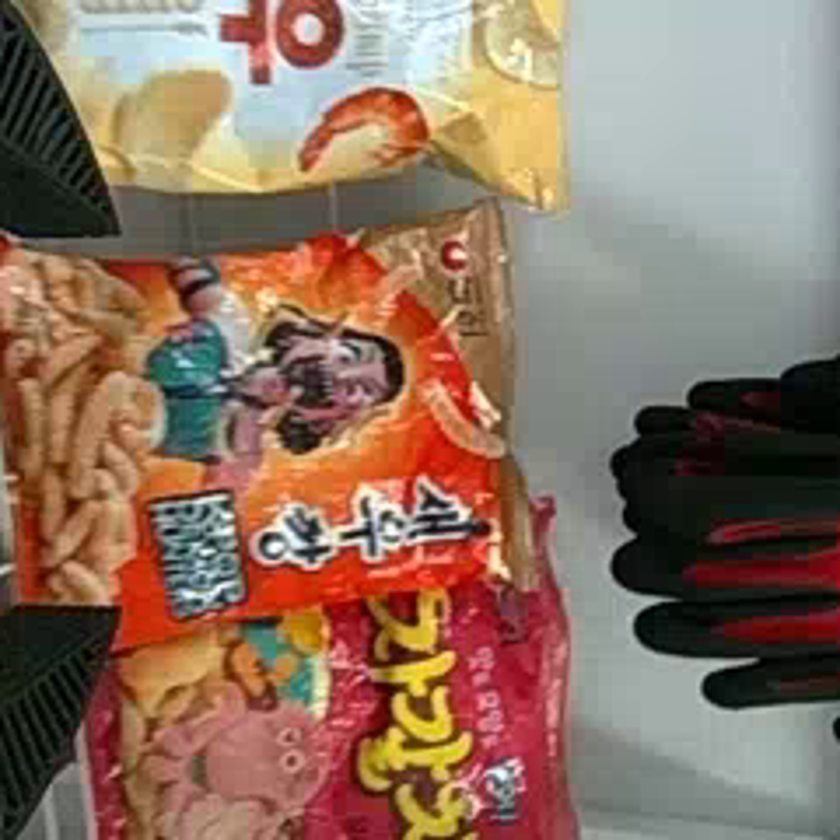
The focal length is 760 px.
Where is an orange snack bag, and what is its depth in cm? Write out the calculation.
Position in the image: (253, 397)
Edges: (8, 448), (504, 410)
Size in pixels = sqrt((504 - 8)**2 + (448 - 410)**2) = 497 px
Physical size ~ 19.8 cm
Depth = focal length * physical size / size in pixels = 760 * 19.8 / 497 = 30.3 cm
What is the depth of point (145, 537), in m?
0.290
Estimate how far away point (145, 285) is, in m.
0.303
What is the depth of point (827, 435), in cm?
27.1
